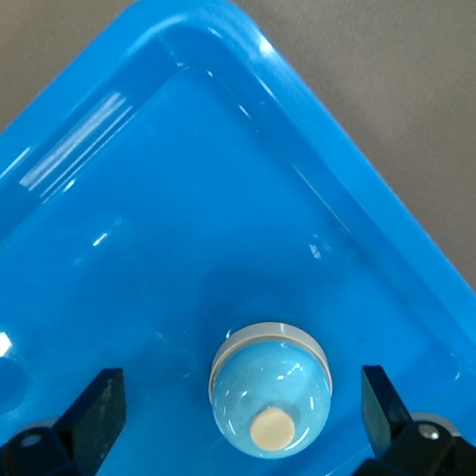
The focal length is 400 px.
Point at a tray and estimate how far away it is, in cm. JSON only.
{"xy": [246, 111], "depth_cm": 19.0}
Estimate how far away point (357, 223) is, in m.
0.188
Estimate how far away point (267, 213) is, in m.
0.201
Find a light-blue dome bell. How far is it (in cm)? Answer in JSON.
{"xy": [269, 389], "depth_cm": 18.4}
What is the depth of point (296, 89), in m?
0.161
